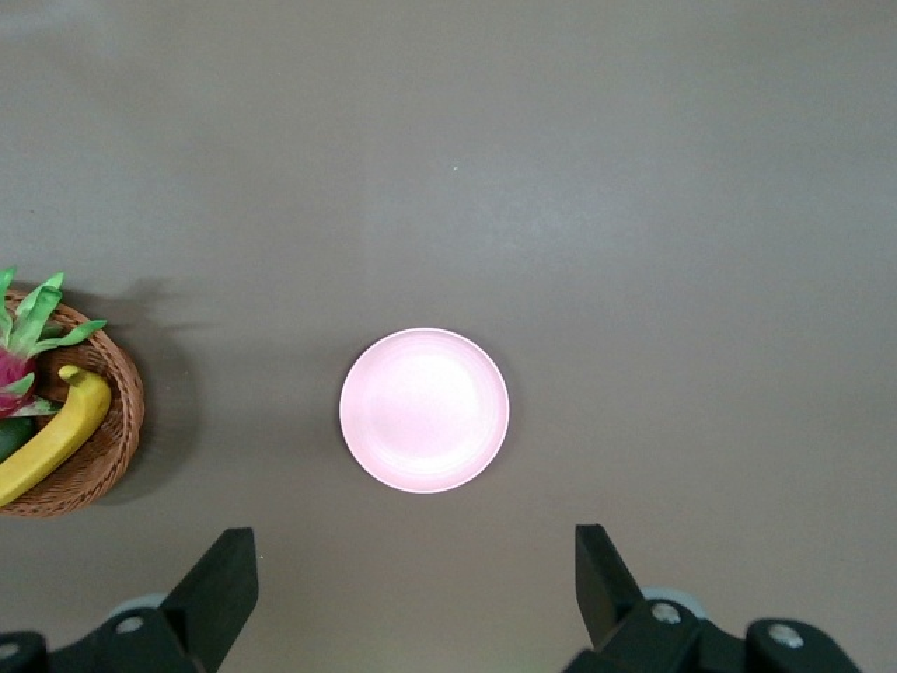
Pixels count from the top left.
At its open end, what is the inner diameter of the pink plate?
About 0.180 metres.
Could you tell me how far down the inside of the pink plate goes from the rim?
About 0.012 metres.
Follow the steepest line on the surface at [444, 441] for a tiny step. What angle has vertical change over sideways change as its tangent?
About 1°.
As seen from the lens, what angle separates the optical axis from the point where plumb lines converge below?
About 7°.
